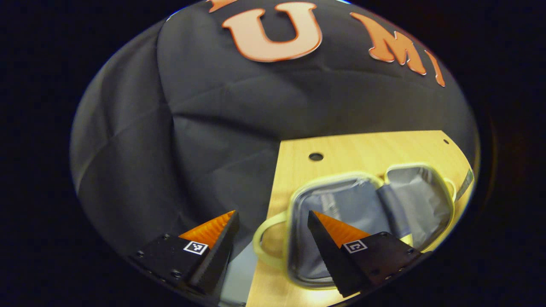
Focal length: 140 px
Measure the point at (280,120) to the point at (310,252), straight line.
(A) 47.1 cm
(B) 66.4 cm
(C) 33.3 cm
A
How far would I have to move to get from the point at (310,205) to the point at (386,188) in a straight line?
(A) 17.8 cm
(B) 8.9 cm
A
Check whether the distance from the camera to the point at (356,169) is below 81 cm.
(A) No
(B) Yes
B
